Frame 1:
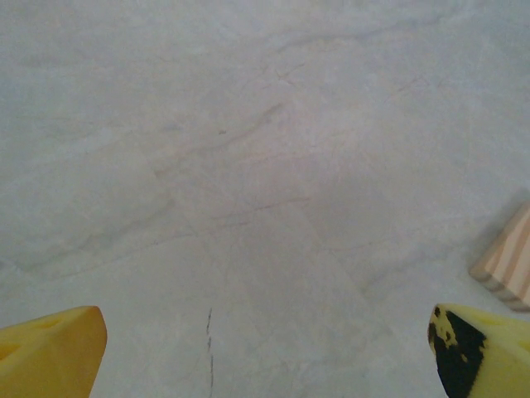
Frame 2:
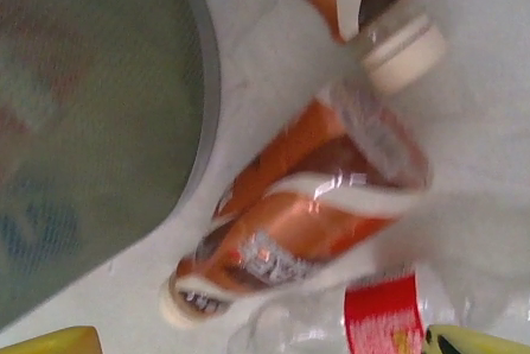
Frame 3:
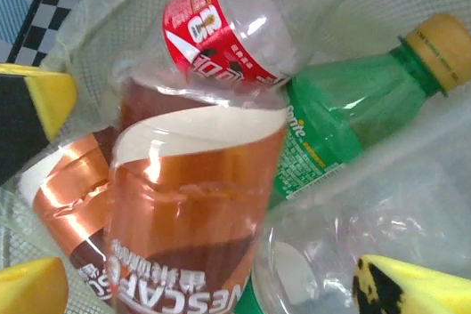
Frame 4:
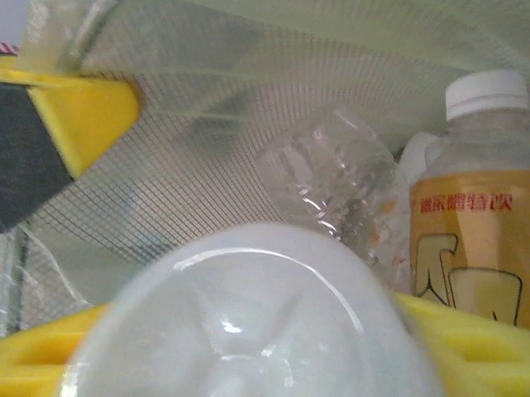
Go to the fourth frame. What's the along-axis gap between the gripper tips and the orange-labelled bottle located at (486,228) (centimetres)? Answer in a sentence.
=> The along-axis distance from the fingertips to the orange-labelled bottle located at (486,228) works out to 3.6 cm.
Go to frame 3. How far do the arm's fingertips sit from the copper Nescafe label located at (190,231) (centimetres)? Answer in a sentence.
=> The straight-line distance between the gripper tips and the copper Nescafe label located at (190,231) is 2.3 cm.
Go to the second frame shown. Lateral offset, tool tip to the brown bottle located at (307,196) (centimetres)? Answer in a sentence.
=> Lining my fingers up with the brown bottle located at (307,196) takes a sideways move of 1.8 cm right.
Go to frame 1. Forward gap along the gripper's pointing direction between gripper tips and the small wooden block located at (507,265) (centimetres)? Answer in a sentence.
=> The forward distance from the fingertips along the gripper's axis to the small wooden block located at (507,265) is 6.5 cm.
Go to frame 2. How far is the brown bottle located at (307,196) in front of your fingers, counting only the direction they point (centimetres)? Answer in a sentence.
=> Ignoring sideways offset, the brown bottle located at (307,196) is ahead of the fingertips along the gripper's pointing direction by 8.3 cm.
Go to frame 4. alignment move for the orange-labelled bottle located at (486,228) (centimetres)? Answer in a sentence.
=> Aiming the tool tip at the orange-labelled bottle located at (486,228) without moving forward requires 7.5 cm right and 0.0 cm up.
